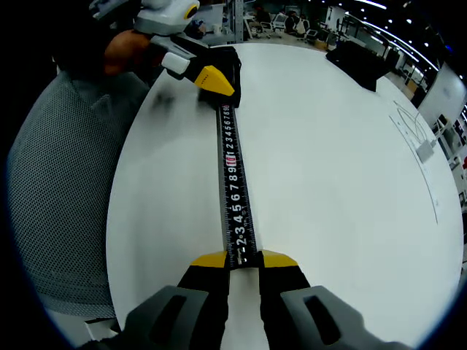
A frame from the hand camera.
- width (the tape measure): 24 mm
